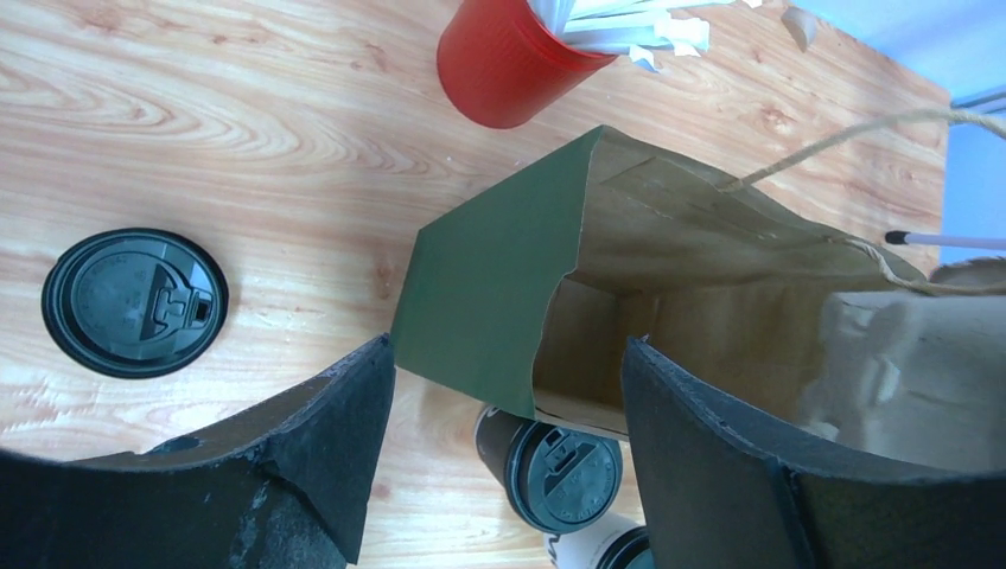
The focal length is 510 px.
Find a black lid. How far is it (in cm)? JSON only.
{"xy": [134, 293], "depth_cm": 31.6}
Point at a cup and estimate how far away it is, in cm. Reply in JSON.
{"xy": [553, 465], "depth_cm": 34.2}
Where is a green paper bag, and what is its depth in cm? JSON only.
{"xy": [602, 251], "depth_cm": 36.5}
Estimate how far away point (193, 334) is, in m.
0.334
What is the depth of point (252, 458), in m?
0.067
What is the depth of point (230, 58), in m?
0.373
